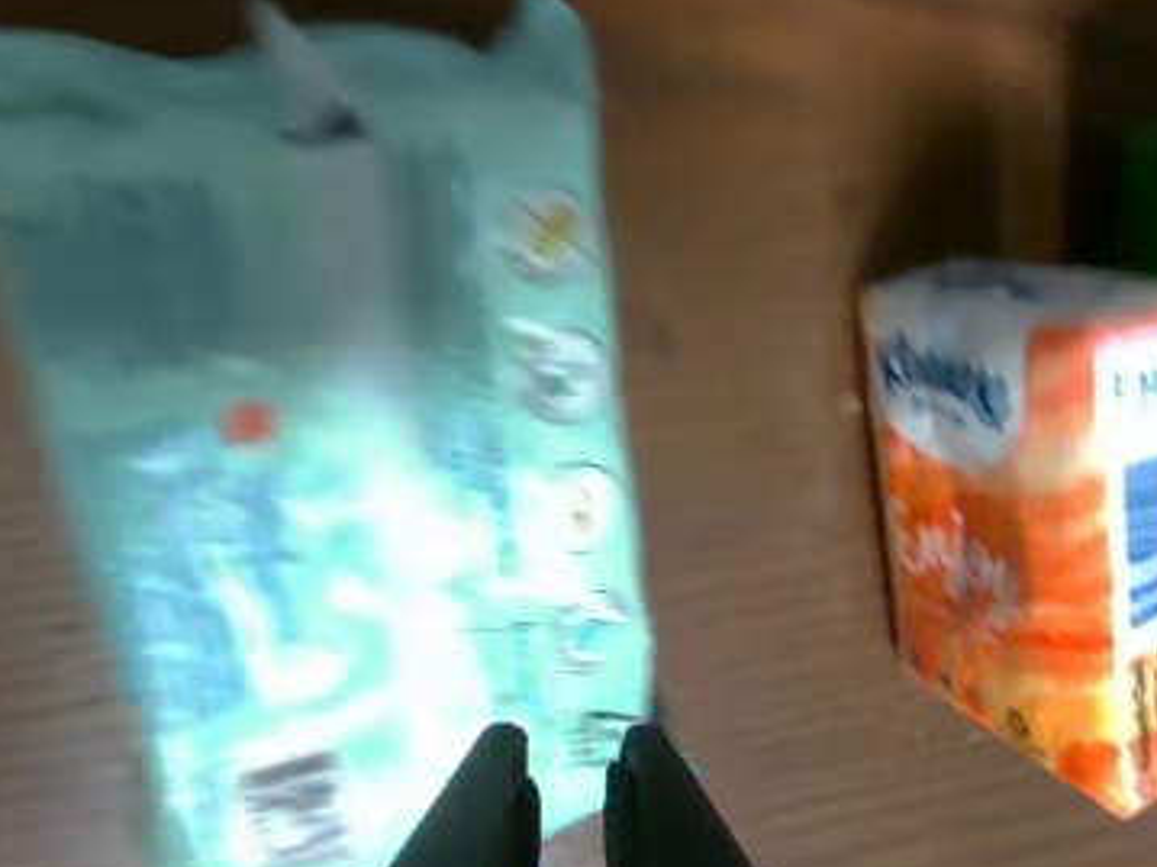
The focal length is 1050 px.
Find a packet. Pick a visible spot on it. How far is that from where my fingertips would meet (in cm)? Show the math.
Where the fingertips would meet: pixel (552, 780), depth ≈ 9.5 cm
Packet: pixel (285, 227), depth ≈ 12.5 cm
Forward = object depth − fingertip depth = 12.5 − 9.5 = 3.0 cm
Right of the fingertips ≈ -3.2 cm
Down from the fingertips ≈ -5.5 cm
Straight-line distance = √(forward² + right² + down²) = √(3.0² + (-3.2)² + (-5.5)²) = 7.0 cm
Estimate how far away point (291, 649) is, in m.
0.134
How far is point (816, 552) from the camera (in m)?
0.189
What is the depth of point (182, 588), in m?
0.128
